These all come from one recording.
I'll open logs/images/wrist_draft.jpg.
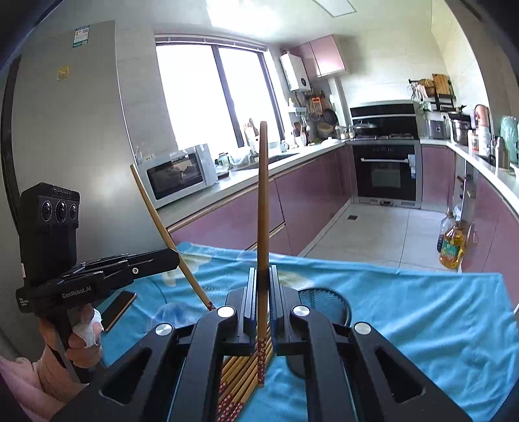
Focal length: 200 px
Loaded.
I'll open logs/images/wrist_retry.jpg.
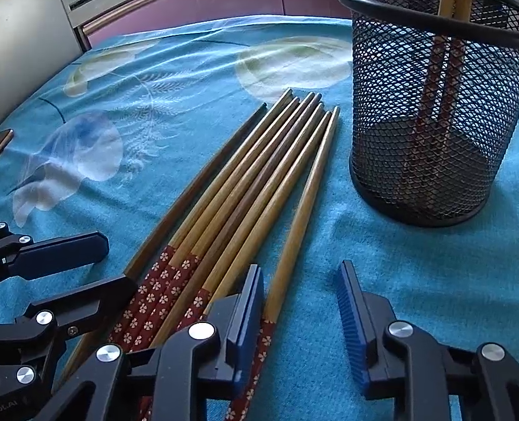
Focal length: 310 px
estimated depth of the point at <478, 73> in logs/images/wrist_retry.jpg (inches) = 3
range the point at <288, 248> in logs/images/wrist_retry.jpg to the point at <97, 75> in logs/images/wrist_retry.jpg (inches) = 15
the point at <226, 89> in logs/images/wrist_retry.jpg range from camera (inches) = 10
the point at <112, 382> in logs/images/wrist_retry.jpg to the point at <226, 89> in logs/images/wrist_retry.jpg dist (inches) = 9
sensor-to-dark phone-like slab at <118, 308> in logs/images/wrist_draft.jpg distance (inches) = 16
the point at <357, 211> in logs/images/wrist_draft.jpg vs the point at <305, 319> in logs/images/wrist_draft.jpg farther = point at <357, 211> in logs/images/wrist_draft.jpg
